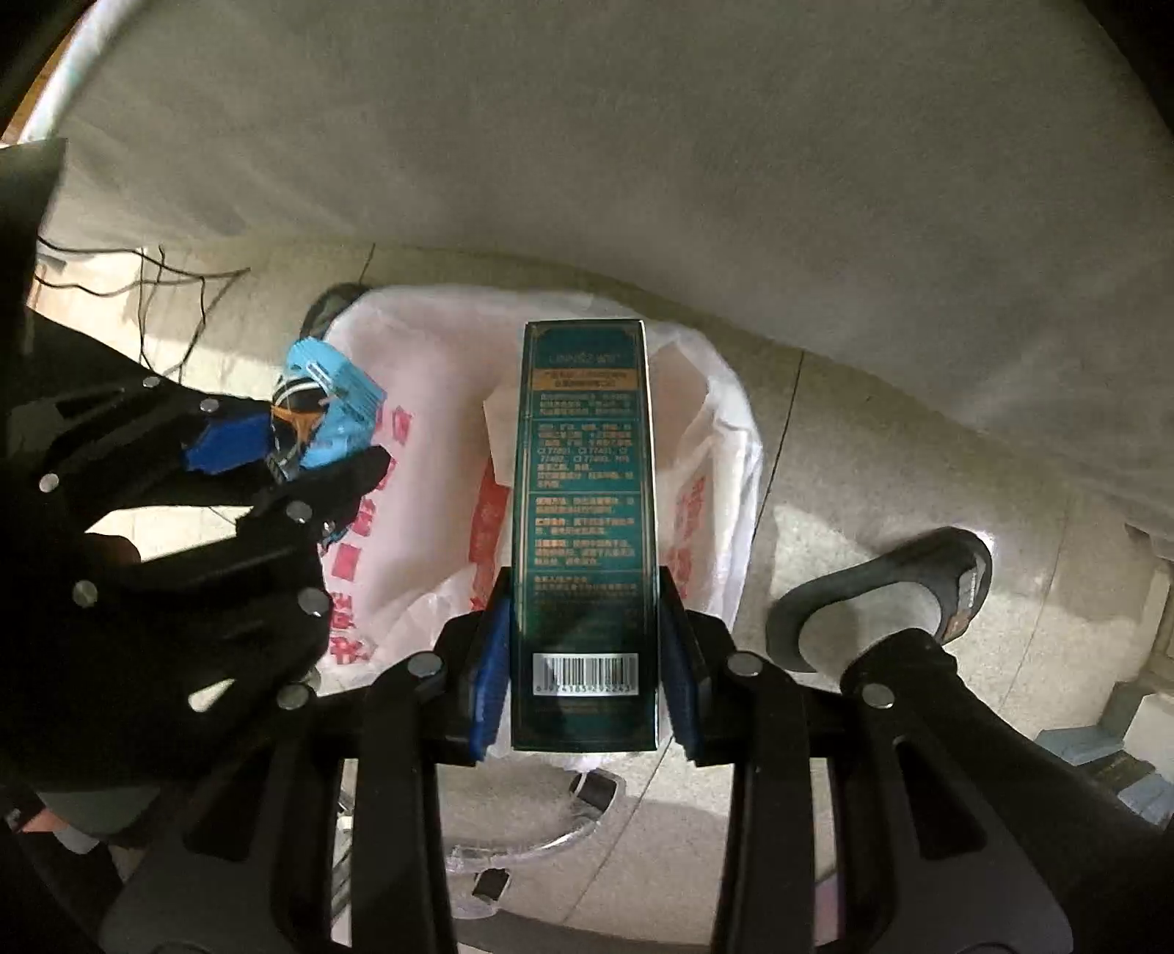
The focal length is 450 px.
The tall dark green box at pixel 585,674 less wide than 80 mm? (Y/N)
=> Y.
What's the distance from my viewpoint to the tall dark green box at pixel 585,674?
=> Approx. 99 mm.
